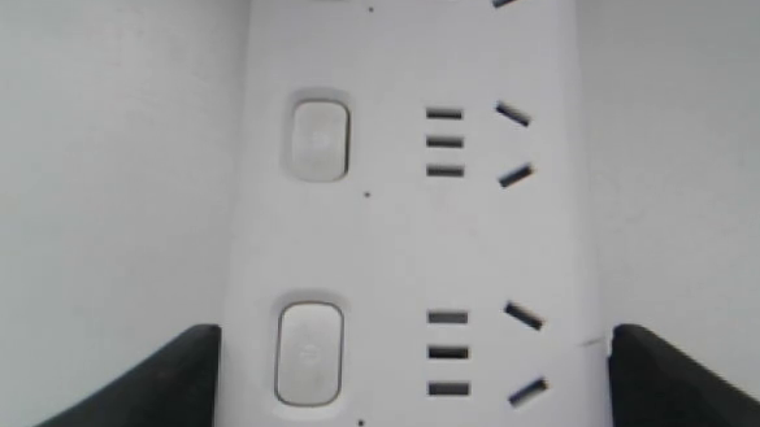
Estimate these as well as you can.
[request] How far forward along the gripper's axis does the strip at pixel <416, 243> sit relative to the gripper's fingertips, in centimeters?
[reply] 1.1cm
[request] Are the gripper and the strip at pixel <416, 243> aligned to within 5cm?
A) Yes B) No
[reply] A)
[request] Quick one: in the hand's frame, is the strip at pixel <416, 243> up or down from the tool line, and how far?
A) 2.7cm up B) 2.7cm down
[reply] A)
